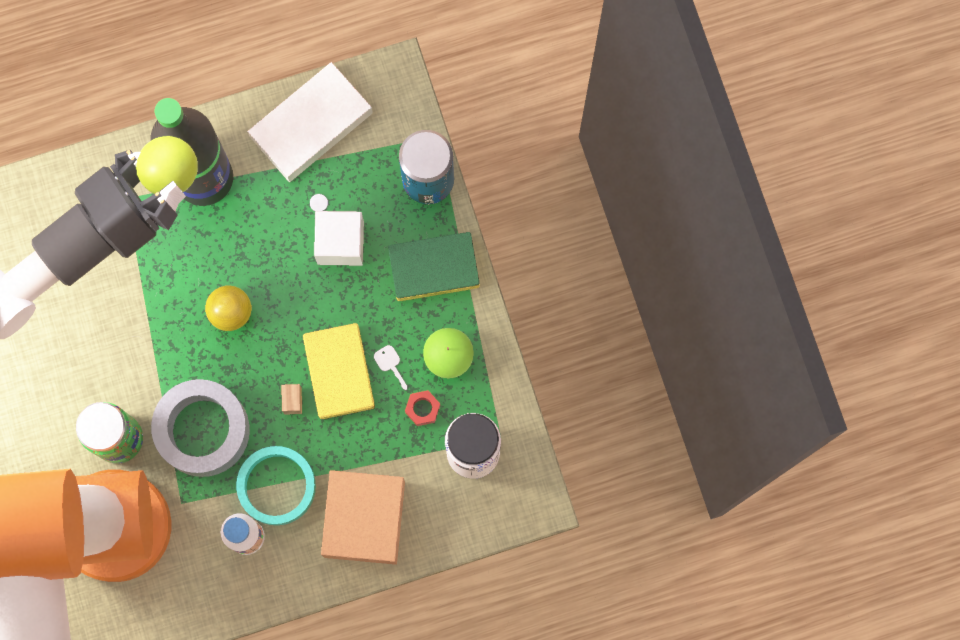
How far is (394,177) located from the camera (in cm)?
256.2

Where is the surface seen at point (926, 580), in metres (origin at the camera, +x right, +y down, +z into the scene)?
(0.729, 0.425, 3.283)

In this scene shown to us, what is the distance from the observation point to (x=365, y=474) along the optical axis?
2.432 meters

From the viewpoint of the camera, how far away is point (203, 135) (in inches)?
92.76

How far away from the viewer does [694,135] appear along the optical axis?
7.879ft

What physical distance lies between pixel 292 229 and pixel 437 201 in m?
0.187

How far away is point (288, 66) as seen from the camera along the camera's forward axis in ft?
11.276

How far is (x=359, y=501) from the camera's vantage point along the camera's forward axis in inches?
95.52

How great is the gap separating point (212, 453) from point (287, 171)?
1.211 feet

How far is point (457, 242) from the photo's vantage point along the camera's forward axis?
99.28 inches

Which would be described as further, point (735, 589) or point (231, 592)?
point (735, 589)

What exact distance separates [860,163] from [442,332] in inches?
46.94

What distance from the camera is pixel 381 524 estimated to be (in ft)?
7.944

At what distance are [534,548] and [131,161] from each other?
128.7 cm

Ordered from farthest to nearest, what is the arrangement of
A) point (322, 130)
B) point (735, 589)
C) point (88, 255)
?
point (735, 589) → point (322, 130) → point (88, 255)

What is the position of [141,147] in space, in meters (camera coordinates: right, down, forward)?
(-0.433, -0.221, 2.569)

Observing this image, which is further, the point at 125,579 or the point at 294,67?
the point at 294,67

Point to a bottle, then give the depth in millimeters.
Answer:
(204, 146), 2362 millimeters
